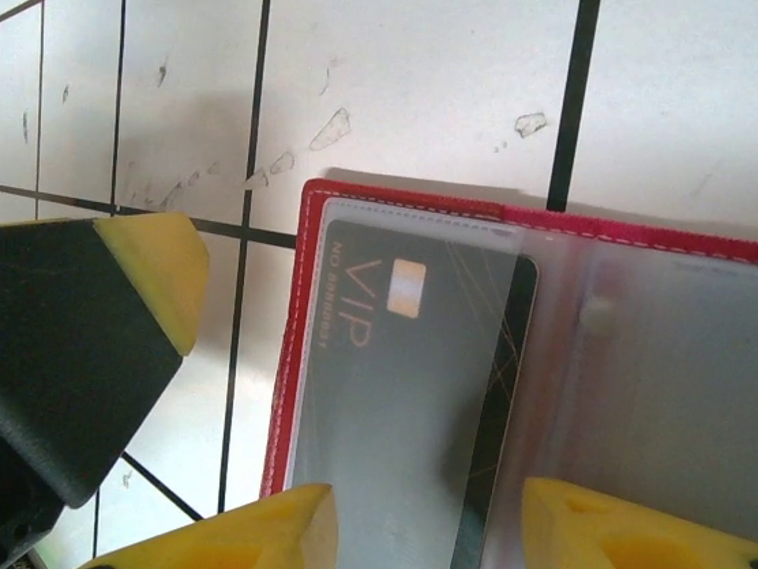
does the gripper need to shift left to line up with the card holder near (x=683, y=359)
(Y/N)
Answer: N
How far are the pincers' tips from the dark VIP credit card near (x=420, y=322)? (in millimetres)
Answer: 36
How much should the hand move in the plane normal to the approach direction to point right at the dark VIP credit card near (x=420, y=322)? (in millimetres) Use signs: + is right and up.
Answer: (-1, 21)
